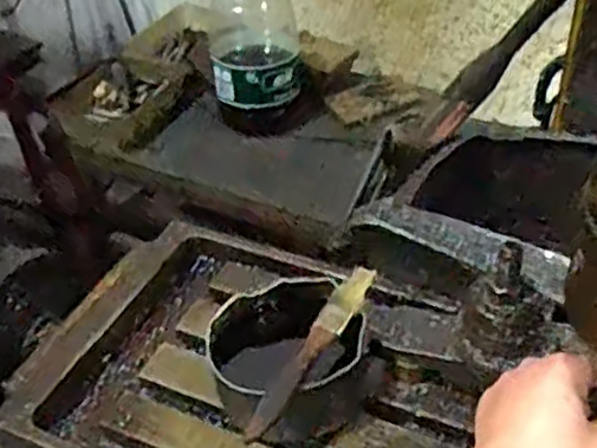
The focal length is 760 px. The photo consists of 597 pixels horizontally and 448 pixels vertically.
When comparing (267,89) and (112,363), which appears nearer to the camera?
(112,363)

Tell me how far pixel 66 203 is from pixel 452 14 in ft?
3.157

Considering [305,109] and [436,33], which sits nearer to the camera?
[305,109]

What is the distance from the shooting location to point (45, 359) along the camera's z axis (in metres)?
0.586

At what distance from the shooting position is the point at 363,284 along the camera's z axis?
1.754ft

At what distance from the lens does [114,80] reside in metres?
1.629

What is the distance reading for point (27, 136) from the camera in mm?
1635

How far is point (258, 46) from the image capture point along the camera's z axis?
1509 mm

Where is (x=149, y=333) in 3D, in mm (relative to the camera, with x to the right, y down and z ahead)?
(-125, 92, 642)

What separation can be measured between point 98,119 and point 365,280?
3.973 feet

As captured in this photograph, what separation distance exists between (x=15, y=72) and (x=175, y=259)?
42.10 inches

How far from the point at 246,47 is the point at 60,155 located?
0.485m

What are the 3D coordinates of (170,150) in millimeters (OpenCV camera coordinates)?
(-261, -150, 1570)

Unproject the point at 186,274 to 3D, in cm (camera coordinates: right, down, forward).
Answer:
(-10.0, 4.5, 67.9)

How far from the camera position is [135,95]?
164.8cm

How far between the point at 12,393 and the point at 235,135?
3.356ft

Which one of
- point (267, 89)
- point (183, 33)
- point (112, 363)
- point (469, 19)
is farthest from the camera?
point (183, 33)

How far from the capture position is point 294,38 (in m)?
1.604

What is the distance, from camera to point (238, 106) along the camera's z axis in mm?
1516

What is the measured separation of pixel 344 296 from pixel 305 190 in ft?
3.505

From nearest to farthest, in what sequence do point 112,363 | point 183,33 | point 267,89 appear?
point 112,363 → point 267,89 → point 183,33

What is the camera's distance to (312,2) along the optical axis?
1836mm
